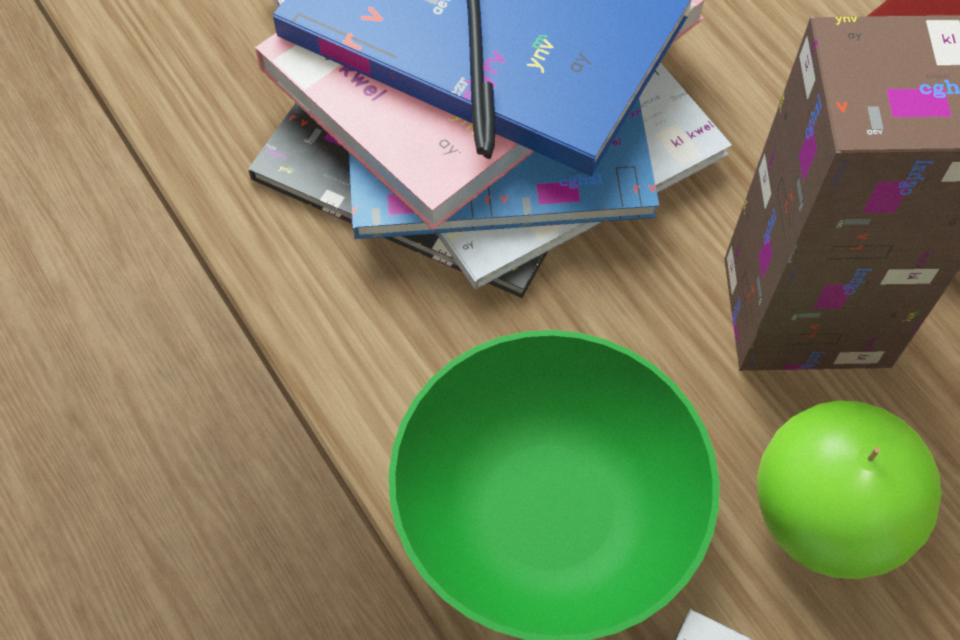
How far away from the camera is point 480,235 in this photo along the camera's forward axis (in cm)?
64.2

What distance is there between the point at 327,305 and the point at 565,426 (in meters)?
0.14

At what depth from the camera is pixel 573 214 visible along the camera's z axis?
25.25 inches

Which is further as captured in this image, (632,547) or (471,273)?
(471,273)

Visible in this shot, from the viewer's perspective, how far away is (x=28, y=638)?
4.918ft

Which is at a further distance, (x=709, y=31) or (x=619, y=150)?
(x=709, y=31)

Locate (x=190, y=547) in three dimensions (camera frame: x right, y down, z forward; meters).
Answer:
(-0.356, 0.279, 1.553)

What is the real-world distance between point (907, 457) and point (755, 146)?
22.3cm

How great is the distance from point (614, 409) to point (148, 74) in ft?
1.08

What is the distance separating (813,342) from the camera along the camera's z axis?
0.60 m

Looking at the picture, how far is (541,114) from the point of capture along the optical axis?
2.032 feet

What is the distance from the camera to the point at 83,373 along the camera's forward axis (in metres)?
1.66

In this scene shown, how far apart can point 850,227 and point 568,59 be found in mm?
188

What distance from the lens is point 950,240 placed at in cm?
52.2

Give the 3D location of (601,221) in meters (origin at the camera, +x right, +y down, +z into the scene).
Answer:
(0.062, -0.050, 0.646)

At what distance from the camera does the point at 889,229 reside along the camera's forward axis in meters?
0.51

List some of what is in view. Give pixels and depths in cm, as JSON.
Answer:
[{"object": "book", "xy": [529, 59], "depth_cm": 63.5}, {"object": "box", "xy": [852, 198], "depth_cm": 49.2}]

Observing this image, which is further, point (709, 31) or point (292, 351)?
point (709, 31)
